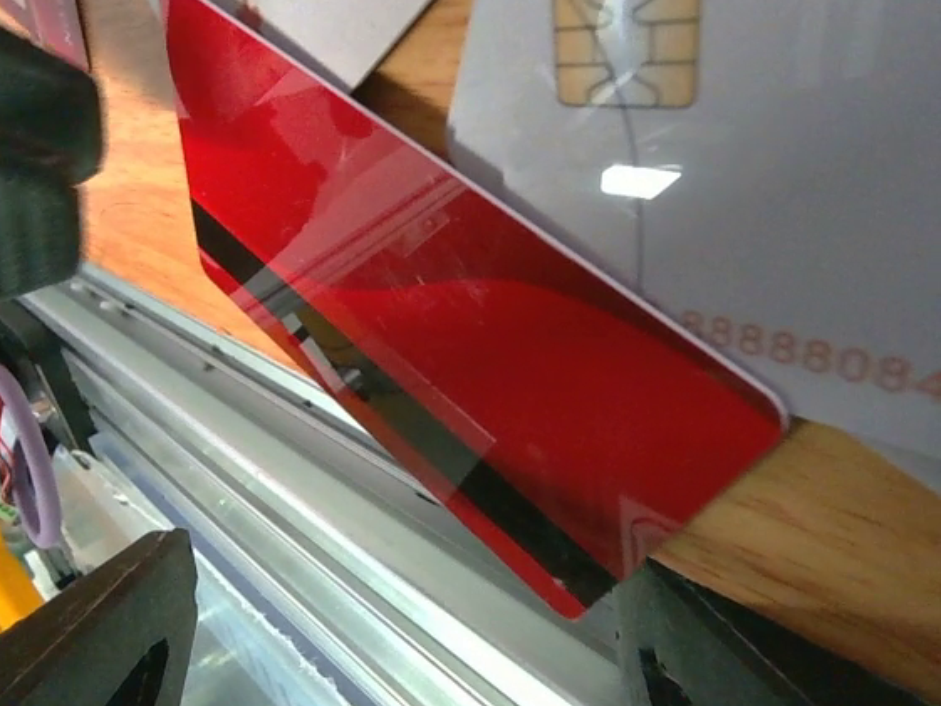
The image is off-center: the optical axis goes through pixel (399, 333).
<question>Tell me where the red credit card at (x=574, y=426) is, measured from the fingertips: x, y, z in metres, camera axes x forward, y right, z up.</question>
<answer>(-0.027, 0.017, 0.024)</answer>
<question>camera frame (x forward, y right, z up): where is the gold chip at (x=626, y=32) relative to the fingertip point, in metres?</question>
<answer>(-0.049, 0.015, 0.055)</answer>
